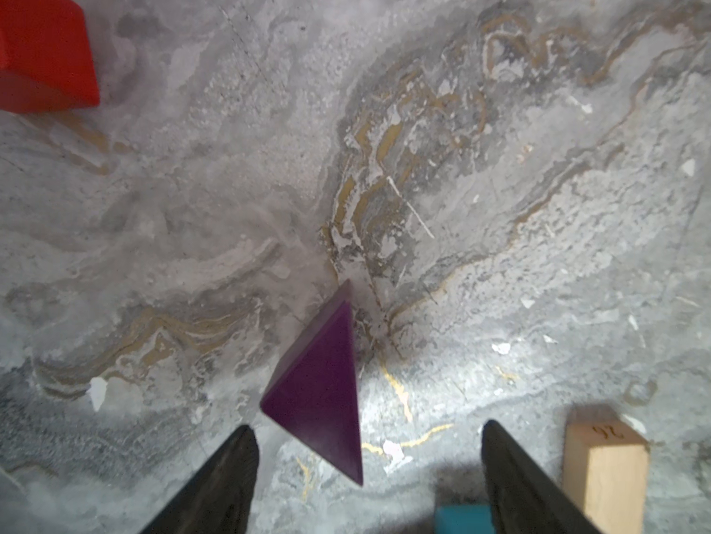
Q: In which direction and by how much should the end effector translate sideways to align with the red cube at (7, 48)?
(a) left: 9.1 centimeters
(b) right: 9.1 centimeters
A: a
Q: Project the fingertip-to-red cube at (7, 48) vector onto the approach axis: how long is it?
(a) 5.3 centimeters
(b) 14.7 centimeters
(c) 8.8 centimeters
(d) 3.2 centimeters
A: d
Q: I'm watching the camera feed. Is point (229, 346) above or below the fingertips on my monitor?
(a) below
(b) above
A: b
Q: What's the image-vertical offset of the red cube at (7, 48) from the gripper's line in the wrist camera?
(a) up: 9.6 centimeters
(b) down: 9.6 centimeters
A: a
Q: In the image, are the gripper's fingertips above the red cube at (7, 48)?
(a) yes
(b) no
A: b
